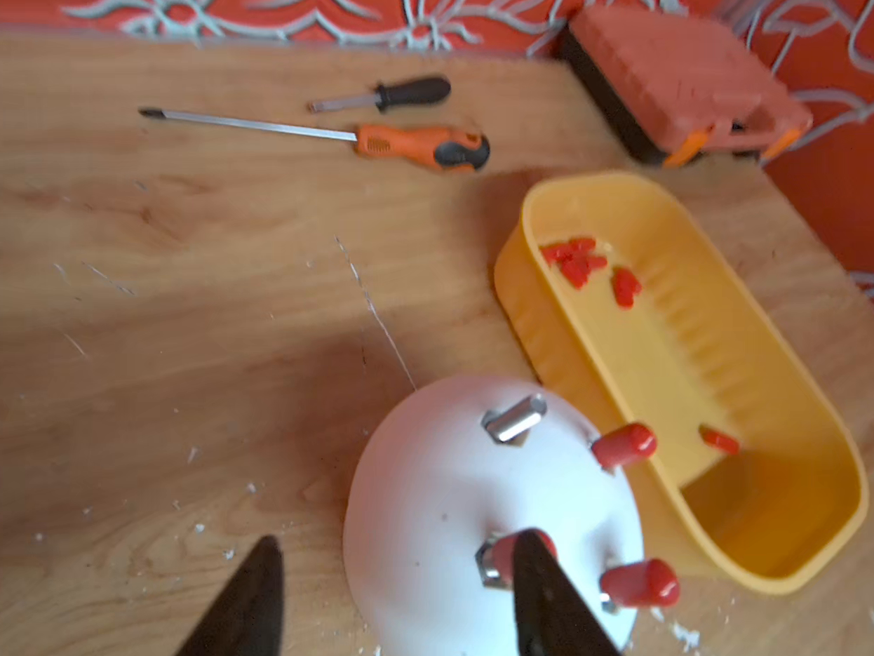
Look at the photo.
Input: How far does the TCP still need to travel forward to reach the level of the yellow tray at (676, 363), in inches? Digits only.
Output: 9.5
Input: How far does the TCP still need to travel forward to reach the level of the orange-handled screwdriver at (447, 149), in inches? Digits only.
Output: 12.3
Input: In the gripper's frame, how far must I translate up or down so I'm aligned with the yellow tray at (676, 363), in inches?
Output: down: 5.0
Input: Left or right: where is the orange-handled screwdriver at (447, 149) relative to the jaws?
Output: right
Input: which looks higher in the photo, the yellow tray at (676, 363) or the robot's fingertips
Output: the yellow tray at (676, 363)
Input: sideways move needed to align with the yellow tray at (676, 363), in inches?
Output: right: 8.7
